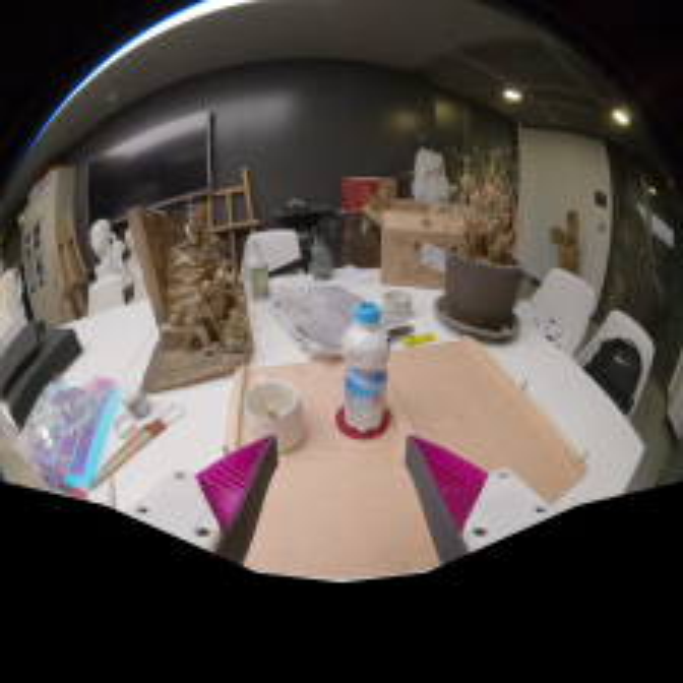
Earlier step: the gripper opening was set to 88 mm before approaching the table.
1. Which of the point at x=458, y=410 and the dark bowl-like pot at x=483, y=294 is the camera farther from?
dark bowl-like pot
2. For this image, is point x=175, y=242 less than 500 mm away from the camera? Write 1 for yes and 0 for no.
0
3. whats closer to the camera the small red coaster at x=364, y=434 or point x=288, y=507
point x=288, y=507
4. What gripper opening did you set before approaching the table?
88 mm
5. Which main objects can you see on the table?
Bottle, mug, sculpture, potted plant, cardboard box, wooden board
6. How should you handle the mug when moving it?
Grip it gently and keep it upright
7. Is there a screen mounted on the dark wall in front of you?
Yes, there is
